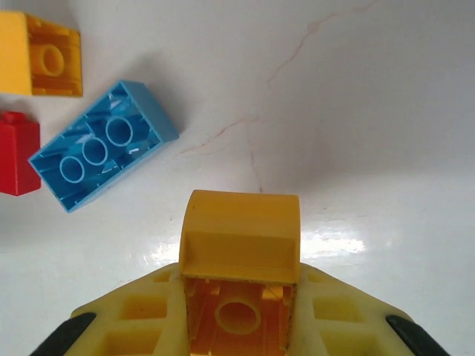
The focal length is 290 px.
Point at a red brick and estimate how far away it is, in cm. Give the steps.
Position in the image: (16, 152)
Opposite edges: (20, 113), (20, 195)
Apparent size = 195 - 113 = 82 px
Physical size ≈ 4.4 cm
Distance = focal length · physical size / apparent size = 290 · 4.4 / 82 = 15.6 cm
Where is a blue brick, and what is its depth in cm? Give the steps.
Position in the image: (104, 156)
Opposite edges: (45, 183), (158, 103)
Apparent size = √((158 - 45)² + (183 - 103)²) = 138 px
Physical size ≈ 6.6 cm
Distance = focal length · physical size / apparent size = 290 · 6.6 / 138 = 13.9 cm
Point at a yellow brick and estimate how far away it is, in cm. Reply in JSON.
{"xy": [241, 230], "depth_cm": 7.7}
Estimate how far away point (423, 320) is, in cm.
14.5
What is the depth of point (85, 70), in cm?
14.6
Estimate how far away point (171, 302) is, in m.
0.070
